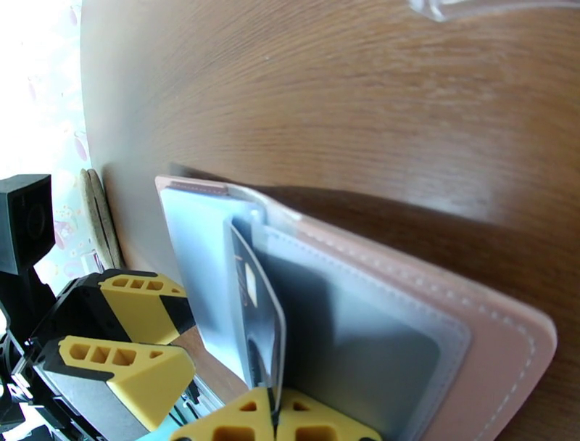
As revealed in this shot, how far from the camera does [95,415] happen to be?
0.098 m

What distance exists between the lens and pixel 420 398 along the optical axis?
0.052m

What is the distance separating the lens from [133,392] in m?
0.095

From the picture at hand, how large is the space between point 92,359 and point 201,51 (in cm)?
12.5

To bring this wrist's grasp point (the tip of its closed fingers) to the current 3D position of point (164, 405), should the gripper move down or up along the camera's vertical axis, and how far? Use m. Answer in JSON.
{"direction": "down", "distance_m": 0.020}

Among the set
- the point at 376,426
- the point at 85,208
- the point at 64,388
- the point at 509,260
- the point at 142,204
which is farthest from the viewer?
the point at 85,208

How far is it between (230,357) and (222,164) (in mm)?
86

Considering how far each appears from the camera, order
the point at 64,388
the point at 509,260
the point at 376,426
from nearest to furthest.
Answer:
the point at 509,260 → the point at 376,426 → the point at 64,388

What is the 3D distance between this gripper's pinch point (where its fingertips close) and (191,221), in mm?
70

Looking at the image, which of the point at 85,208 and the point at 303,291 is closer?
the point at 303,291

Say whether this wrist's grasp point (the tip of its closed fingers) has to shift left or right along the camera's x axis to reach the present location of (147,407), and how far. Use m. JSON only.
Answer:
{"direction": "left", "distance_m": 0.058}

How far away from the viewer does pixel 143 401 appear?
0.099m

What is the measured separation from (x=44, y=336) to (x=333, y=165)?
0.154 m

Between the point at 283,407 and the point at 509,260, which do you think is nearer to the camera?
the point at 509,260

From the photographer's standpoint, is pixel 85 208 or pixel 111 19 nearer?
pixel 111 19

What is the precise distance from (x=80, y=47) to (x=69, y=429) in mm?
604

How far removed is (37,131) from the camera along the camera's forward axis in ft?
1.357

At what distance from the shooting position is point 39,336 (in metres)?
0.106

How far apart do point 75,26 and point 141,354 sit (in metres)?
0.693

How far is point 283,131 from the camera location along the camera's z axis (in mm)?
73

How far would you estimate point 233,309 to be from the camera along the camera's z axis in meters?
0.108

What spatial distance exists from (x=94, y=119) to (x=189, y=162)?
0.316 m

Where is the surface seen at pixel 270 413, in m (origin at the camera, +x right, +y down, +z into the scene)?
(-0.004, 0.046, 0.072)

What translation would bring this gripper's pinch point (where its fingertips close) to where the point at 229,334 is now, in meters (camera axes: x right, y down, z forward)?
(-0.025, -0.011, 0.030)

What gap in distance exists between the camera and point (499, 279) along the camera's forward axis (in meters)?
0.043

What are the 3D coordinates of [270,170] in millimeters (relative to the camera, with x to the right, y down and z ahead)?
(-4, -19, 82)

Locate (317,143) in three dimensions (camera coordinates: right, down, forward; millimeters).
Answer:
(7, -22, 67)
